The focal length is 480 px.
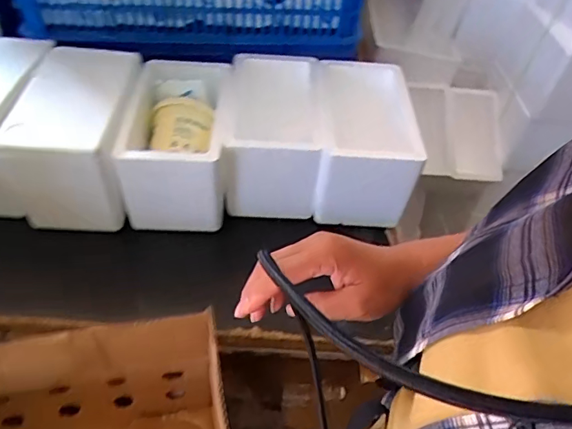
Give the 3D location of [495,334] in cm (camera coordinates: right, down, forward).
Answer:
(11.1, 6.4, 25.7)

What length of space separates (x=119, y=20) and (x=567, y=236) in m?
0.77

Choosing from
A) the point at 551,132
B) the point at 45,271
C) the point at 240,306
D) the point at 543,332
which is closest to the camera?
the point at 543,332

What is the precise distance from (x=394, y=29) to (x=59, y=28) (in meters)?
0.73

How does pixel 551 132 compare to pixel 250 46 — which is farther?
pixel 551 132

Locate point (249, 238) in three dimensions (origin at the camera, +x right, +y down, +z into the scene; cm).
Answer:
(-5.8, 3.9, 76.5)

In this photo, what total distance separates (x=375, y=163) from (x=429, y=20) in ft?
2.01

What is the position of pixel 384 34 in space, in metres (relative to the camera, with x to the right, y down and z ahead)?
(0.231, -0.422, 1.119)

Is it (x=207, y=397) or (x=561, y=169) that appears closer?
(x=561, y=169)

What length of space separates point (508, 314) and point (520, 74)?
36.28 inches

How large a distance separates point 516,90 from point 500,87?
49 millimetres

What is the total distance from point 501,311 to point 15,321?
61.6 centimetres

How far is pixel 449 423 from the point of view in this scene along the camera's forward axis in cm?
23.8

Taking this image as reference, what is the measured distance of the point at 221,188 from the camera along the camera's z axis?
701mm

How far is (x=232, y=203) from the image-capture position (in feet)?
2.43

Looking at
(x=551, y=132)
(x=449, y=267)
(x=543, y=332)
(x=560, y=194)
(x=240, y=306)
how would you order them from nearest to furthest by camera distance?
1. (x=543, y=332)
2. (x=560, y=194)
3. (x=449, y=267)
4. (x=240, y=306)
5. (x=551, y=132)

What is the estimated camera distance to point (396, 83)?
0.80 m

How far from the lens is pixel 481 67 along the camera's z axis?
3.837 feet

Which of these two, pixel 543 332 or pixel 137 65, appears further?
pixel 137 65

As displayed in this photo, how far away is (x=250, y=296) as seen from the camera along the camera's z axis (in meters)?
0.39

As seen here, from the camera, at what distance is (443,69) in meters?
1.16

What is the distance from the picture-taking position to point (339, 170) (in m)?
0.68

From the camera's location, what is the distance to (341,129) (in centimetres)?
77.0
